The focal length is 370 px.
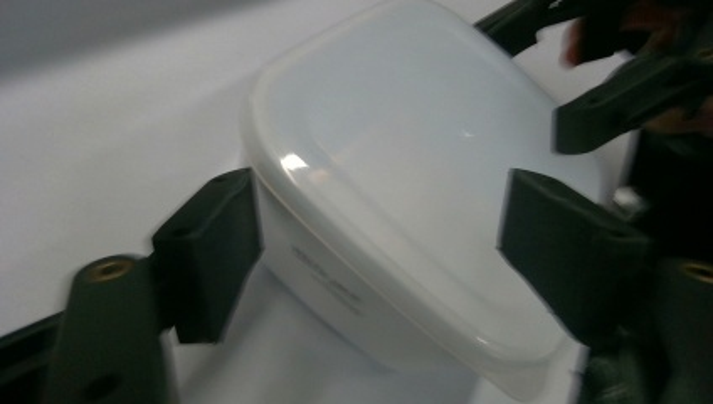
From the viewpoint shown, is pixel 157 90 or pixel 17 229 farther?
pixel 157 90

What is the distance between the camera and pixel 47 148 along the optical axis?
0.413ft

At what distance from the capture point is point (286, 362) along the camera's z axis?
0.127 meters

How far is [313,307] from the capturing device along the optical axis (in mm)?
138

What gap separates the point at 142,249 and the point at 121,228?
0.010 metres

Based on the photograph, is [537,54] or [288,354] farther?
[537,54]

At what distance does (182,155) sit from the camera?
5.75 inches

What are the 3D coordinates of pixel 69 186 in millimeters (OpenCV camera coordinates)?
(-98, -6, 123)

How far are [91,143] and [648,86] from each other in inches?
8.06

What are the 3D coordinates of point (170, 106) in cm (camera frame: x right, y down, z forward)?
(-7.9, -4.0, 15.4)

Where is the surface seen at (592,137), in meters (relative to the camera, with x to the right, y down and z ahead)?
(0.087, -0.024, 0.134)

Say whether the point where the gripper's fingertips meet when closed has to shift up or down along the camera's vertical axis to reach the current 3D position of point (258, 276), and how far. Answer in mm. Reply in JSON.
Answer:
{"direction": "down", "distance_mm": 26}

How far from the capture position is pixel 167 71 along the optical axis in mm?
161

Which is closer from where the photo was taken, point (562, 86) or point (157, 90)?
point (157, 90)

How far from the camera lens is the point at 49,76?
0.138 metres

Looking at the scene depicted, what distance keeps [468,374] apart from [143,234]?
139mm

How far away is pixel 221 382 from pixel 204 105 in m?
0.113

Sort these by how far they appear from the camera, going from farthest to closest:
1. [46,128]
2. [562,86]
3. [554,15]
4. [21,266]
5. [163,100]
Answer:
[562,86] → [554,15] → [163,100] → [46,128] → [21,266]

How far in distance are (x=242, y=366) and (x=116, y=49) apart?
0.461 ft

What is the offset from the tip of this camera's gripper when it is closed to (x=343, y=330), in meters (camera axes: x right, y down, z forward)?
(-0.015, 0.047, 0.027)

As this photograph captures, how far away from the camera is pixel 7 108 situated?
126 mm

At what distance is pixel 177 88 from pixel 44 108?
4.7 cm

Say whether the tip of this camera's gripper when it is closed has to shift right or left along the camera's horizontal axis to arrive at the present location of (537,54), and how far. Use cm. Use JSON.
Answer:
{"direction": "right", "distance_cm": 16.3}

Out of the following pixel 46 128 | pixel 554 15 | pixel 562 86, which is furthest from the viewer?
pixel 562 86

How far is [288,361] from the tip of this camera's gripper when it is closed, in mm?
65

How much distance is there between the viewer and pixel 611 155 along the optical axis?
0.305 m

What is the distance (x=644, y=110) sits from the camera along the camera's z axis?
13.4 centimetres
